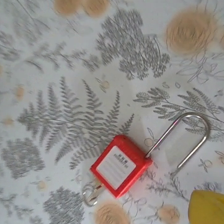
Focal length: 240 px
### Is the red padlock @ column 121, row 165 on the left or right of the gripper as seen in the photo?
right

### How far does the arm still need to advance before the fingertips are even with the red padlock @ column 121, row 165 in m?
around 0.11 m

